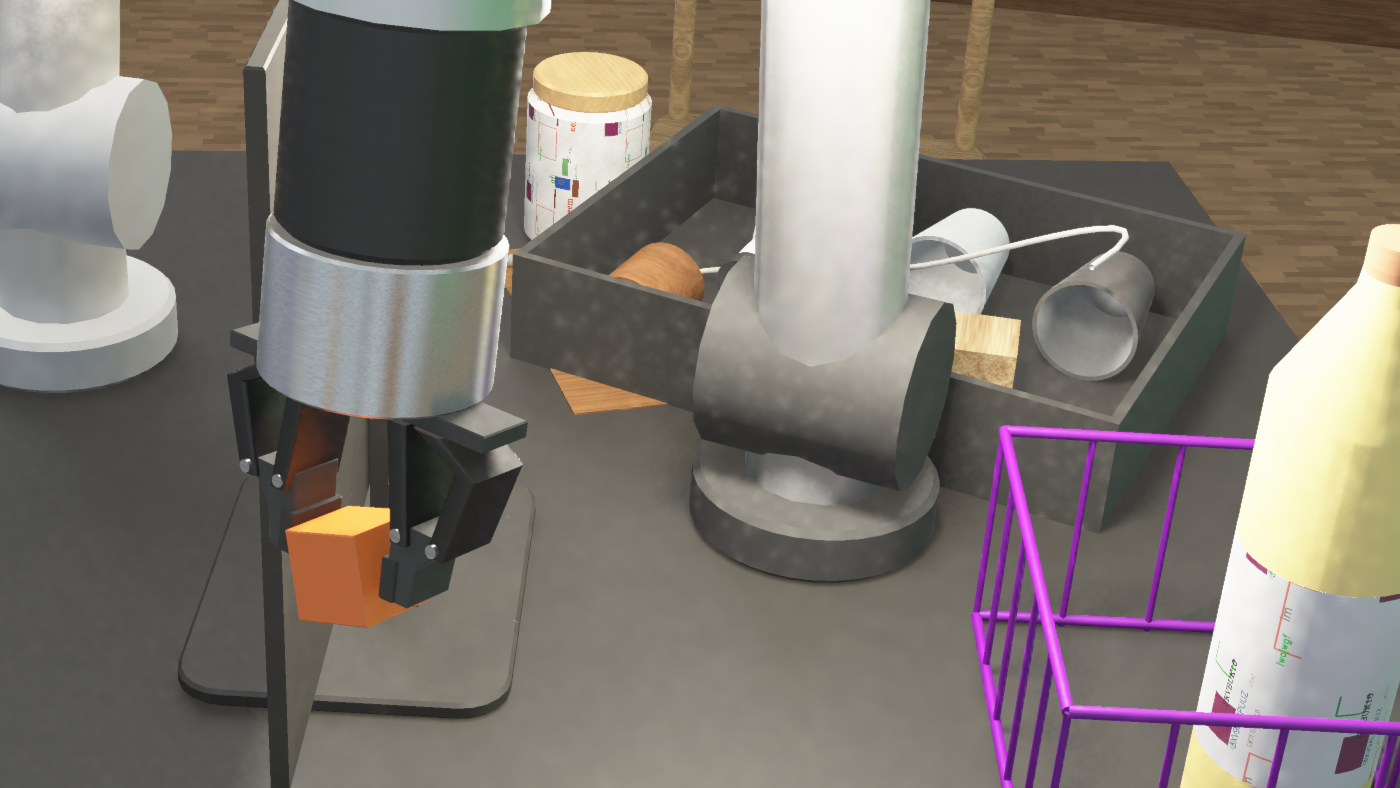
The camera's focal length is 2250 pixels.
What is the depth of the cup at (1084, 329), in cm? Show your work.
Real size ≈ 8.8 cm
Endpoints: (1045, 358), (1153, 282)
Size in pixels = sqrt((1153 - 1045)^2 + (358 - 282)^2) = 132 px
Distance from the camera = focal length * real size / size in pixels = 2250 * 8.8 / 132 = 150.0 cm
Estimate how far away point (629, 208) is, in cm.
155.6
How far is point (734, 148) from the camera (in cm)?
166.7
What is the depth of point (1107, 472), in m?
1.303
